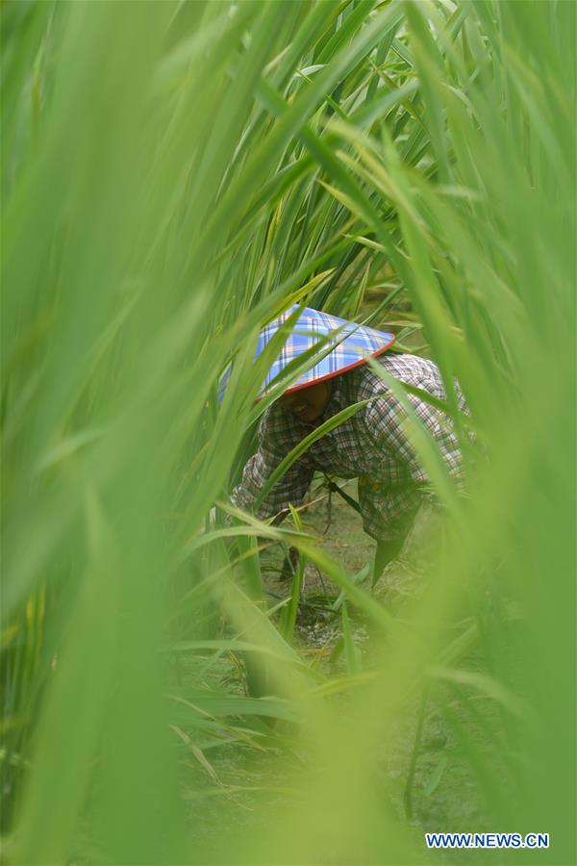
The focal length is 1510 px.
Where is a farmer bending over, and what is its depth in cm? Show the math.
Position in the image: (354, 436)
Edge pixels: (294, 307), (396, 551)
Size in the image = √((396 − 294)² + (551 − 307)²) = 264 px
Physical size ≈ 65.0 cm
Depth = focal length × physical size ÷ size in the image = 1510 × 65.0 ÷ 264 = 371.8 cm
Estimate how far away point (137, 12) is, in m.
1.76
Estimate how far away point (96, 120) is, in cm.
176.8
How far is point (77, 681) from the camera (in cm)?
174.9
